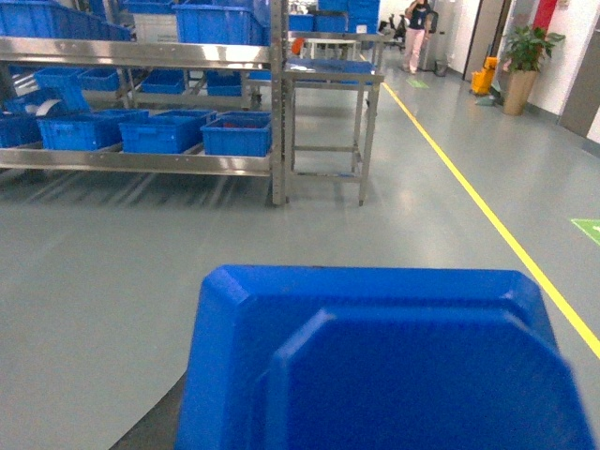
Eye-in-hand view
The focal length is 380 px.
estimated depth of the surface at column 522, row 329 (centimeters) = 6.0
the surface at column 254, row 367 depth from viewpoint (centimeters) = 7.1
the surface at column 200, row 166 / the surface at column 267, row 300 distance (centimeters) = 210.9
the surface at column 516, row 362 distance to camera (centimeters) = 5.8
